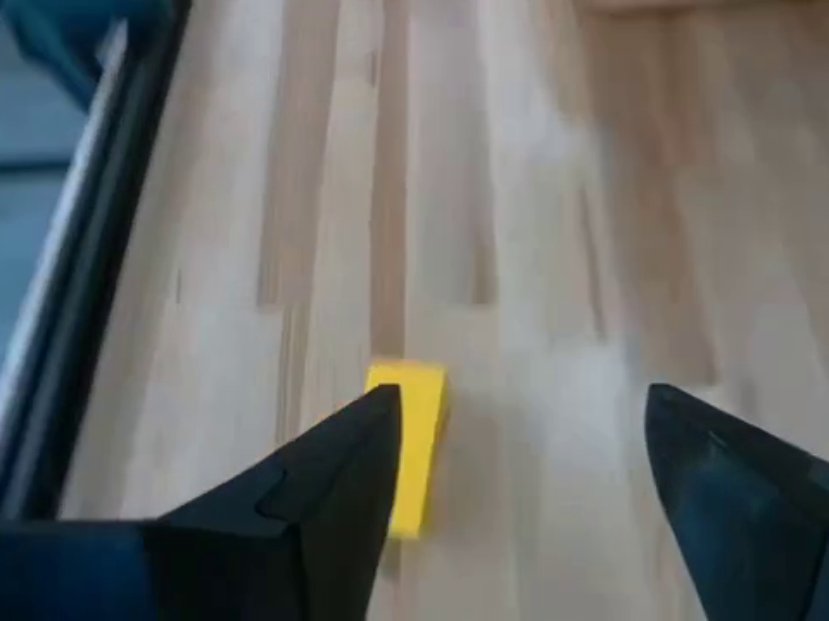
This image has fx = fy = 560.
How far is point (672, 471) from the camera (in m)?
0.094
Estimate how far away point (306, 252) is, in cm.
26.9
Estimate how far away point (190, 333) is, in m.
0.254
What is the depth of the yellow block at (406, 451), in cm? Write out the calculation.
True size ≈ 6.2 cm
Edge pixels: (406, 361), (406, 539)
Size in pixels = 539 - 361 = 178 px
Distance = focal length × true size / size in pixels = 560 × 6.2 / 178 = 19.5 cm
